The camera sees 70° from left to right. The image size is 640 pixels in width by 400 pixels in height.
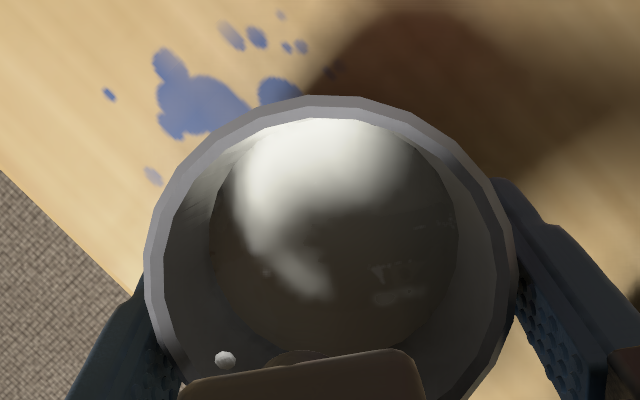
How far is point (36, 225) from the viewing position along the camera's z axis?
1.073m

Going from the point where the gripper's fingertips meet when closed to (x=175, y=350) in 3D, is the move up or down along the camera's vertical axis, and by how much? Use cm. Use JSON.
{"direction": "down", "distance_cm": 2.0}

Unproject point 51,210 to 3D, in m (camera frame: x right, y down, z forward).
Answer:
(-0.102, 0.004, 0.173)

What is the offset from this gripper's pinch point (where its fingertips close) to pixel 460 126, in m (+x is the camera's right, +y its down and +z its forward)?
(0.045, -0.036, 0.031)

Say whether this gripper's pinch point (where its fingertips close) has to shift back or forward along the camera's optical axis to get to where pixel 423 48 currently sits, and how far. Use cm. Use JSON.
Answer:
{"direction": "forward", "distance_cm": 2.7}

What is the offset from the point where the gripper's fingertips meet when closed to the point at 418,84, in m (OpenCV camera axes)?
(0.030, -0.050, 0.028)

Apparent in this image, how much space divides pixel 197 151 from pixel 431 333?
0.232ft

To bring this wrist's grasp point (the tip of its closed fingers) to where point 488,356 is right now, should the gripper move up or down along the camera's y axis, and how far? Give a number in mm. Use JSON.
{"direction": "down", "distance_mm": 20}

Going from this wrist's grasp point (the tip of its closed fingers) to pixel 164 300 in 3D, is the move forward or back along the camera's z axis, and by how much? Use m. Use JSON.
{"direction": "back", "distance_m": 0.038}

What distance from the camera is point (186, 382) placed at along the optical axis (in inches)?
3.61

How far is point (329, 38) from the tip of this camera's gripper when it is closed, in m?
0.071

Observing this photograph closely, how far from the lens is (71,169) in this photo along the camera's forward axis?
0.170 m

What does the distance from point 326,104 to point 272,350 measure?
0.228ft

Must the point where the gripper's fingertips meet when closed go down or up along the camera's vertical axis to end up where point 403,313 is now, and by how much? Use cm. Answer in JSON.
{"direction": "down", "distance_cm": 2.0}

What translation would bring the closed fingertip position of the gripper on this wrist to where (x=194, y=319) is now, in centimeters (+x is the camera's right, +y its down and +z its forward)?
(-3.1, 1.6, -2.7)

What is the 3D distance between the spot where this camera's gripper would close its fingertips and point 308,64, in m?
0.065

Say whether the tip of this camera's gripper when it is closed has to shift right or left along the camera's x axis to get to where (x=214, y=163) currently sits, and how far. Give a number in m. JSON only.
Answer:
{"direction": "left", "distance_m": 0.024}

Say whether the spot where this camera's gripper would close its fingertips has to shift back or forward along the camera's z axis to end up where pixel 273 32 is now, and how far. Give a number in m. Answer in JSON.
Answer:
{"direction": "forward", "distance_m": 0.029}

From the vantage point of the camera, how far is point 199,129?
0.535 ft

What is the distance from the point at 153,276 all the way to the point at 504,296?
0.066 meters
